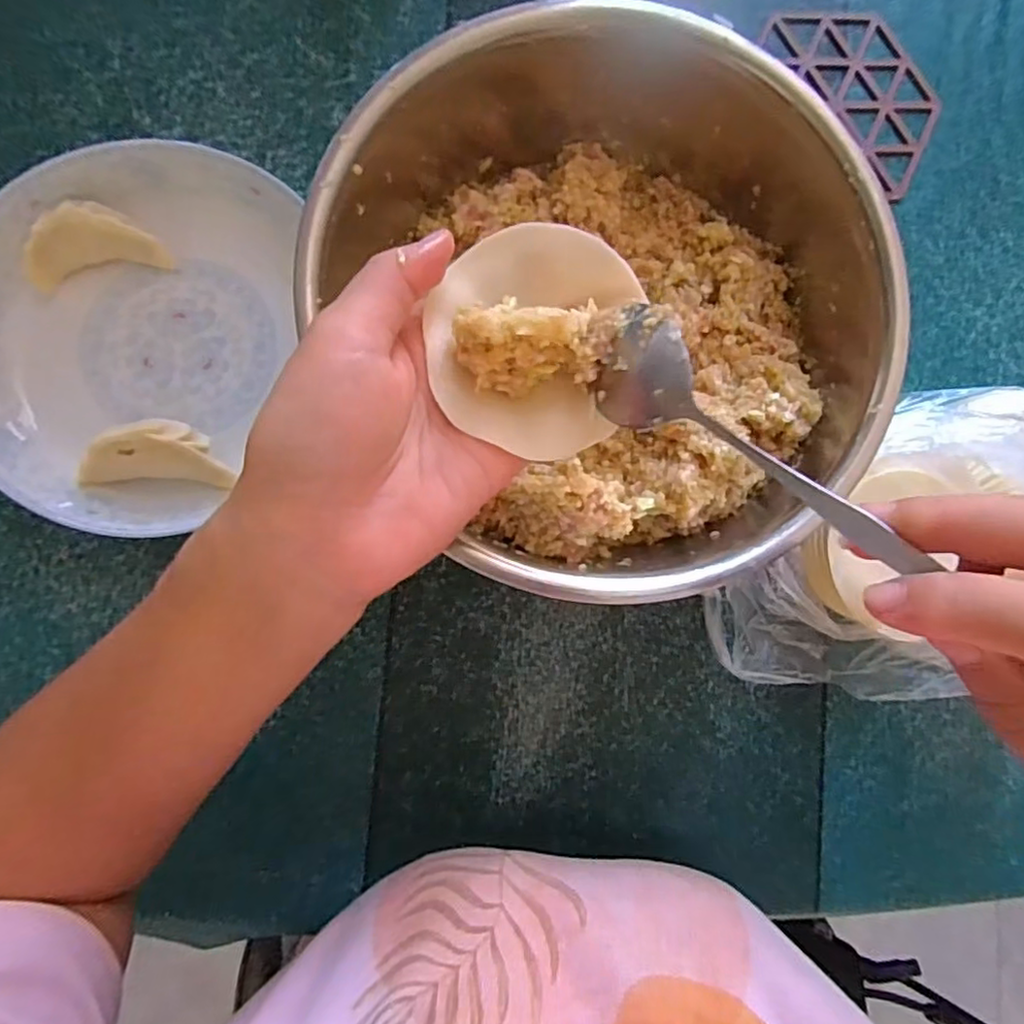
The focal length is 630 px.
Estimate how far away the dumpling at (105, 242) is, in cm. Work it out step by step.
Opposite edges: (24, 270), (162, 244)
Actual span ≈ 7.3 cm
Apparent span = sqrt((162 - 24)^2 + (270 - 244)^2) = 140 px
Distance from the camera = focal length * actual span / apparent span = 630 * 7.3 / 140 = 32.9 cm
